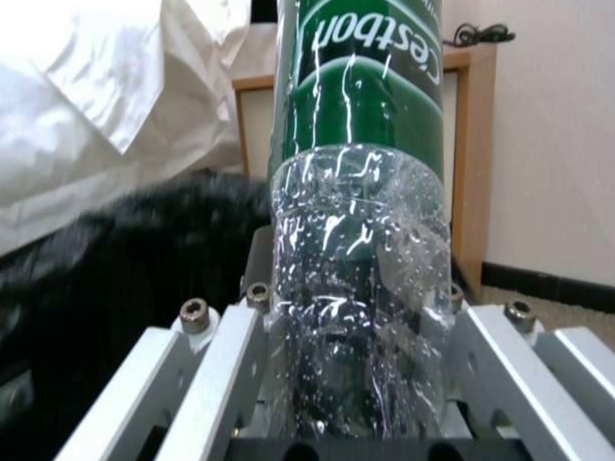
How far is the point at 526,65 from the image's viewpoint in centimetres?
66.8

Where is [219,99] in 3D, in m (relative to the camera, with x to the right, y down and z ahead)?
(-0.139, -0.155, 0.509)

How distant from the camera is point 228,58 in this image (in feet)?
2.212

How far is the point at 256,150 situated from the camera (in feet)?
1.918

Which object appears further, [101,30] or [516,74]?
[516,74]

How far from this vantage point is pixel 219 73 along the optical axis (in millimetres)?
524

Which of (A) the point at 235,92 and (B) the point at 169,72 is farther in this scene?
(A) the point at 235,92

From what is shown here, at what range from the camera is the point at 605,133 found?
2.073 ft

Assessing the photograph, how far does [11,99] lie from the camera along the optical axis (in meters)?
0.352

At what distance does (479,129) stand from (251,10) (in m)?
0.577

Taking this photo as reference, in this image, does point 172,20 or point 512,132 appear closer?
point 172,20

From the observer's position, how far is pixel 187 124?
48.5 cm

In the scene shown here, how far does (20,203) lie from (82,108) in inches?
4.19

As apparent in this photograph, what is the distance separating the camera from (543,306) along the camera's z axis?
0.743m

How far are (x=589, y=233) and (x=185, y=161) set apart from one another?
2.677 ft

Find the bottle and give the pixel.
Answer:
(358, 208)

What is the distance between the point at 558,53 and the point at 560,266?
346 mm

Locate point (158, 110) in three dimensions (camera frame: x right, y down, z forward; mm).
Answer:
(-205, -124, 443)
